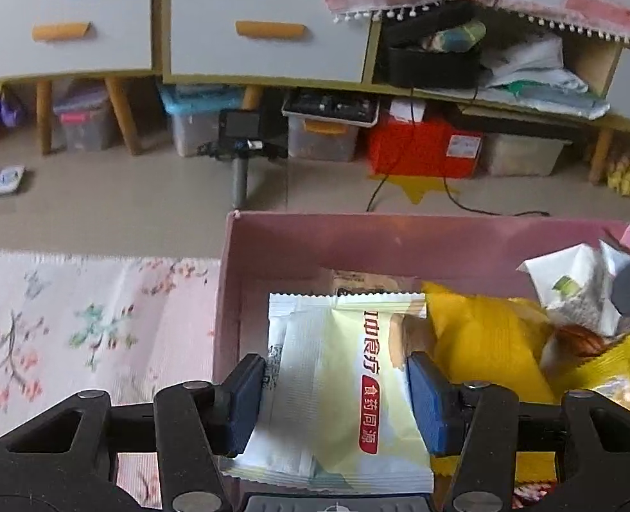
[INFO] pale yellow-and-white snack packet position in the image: (338, 403)
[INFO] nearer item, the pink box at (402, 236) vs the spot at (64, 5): the pink box at (402, 236)
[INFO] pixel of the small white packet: (569, 287)
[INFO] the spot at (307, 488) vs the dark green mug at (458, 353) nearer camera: not in frame
